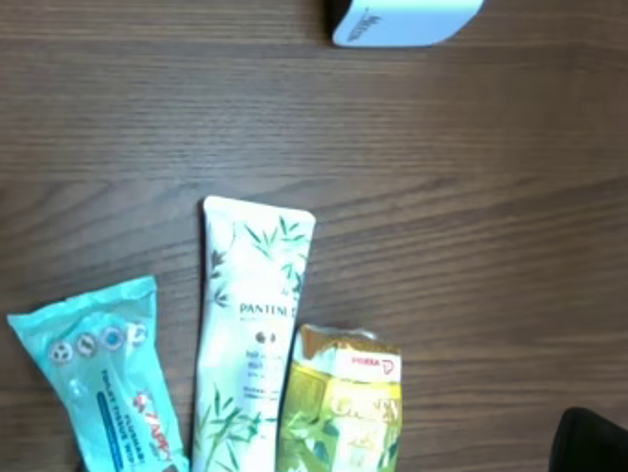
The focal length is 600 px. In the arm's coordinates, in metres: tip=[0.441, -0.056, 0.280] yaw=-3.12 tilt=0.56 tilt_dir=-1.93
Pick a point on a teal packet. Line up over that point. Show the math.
Teal packet: pixel (89, 337)
Spot straight below the gripper: (124, 311)
Offset right in the picture ≈ -0.020 m
Offset up in the picture ≈ -0.015 m
Picture right, in the arm's axes = (cos(yaw), sin(yaw)) = (cos(-3.12), sin(-3.12)) = (-1.000, -0.022)
Picture up, in the arm's axes = (-sin(yaw), cos(yaw)) = (0.022, -1.000)
Move = offset right * picture right + offset up * picture up = -0.020 * (-1.000, -0.022) + (-0.015) * (0.022, -1.000) = (0.020, 0.015) m
Goal = tip + move = (0.441, -0.056) + (0.020, 0.015) = (0.461, -0.041) m
Length of the move = sqrt(0.020^2 + 0.015^2) = 0.025 m
Already lined up (within 0.02 m)? 0.025 >= 0.02, so no
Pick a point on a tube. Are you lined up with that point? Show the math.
Tube: pixel (256, 234)
Spot straight below the gripper: (124, 311)
Offset right in the picture ≈ 0.080 m
Offset up in the picture ≈ 0.047 m
Picture right, in the arm's axes = (cos(yaw), sin(yaw)) = (cos(-3.12), sin(-3.12)) = (-1.000, -0.022)
Picture up, in the arm's axes = (-sin(yaw), cos(yaw)) = (0.022, -1.000)
Move = offset right * picture right + offset up * picture up = 0.080 * (-1.000, -0.022) + 0.047 * (0.022, -1.000) = (-0.079, -0.049) m
Goal = tip + move = (0.441, -0.056) + (-0.079, -0.049) = (0.362, -0.105) m
Length of the move = sqrt((-0.079)^2 + (-0.049)^2) = 0.093 m
Lined up (within 0.02 m)? 0.093 >= 0.02, so no
